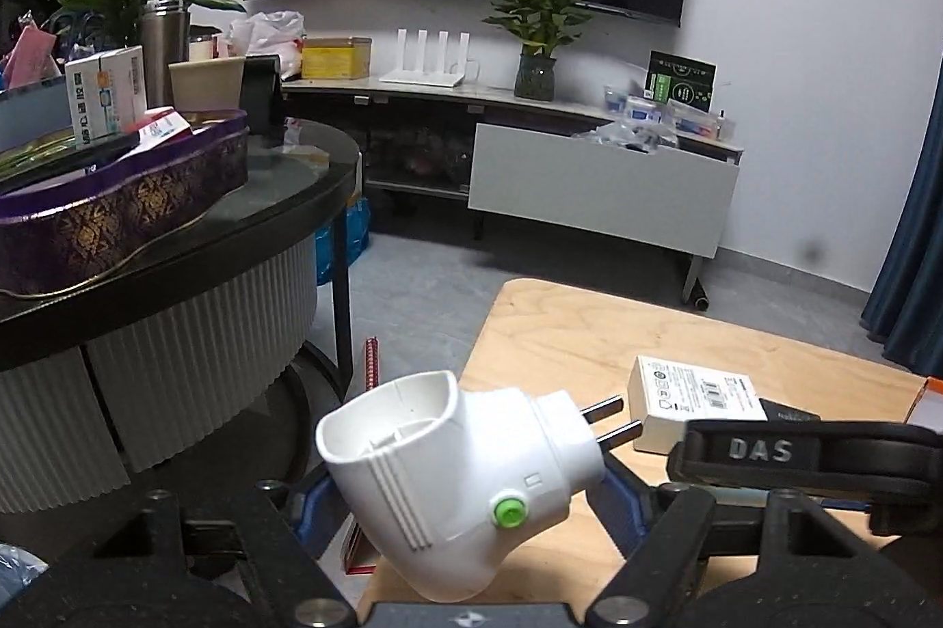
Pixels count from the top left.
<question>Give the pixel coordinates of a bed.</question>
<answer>No bed in view.</answer>
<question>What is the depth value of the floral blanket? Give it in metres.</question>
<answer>No floral blanket in view.</answer>
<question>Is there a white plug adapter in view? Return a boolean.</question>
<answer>True</answer>
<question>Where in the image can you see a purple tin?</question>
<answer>(86, 213)</answer>
